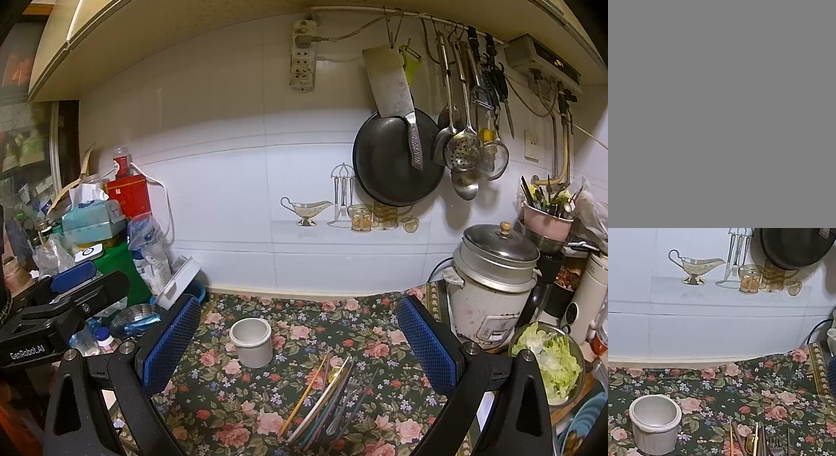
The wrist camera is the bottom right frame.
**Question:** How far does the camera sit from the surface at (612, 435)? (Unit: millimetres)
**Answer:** about 485 millimetres

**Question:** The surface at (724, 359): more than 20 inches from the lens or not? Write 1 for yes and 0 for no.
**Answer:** 1

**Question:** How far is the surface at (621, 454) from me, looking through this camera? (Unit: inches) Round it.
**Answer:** about 18 inches

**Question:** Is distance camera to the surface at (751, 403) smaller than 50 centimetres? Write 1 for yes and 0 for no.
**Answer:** 0

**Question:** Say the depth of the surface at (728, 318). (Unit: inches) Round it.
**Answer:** about 27 inches

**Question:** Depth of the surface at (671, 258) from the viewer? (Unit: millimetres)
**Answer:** about 559 millimetres

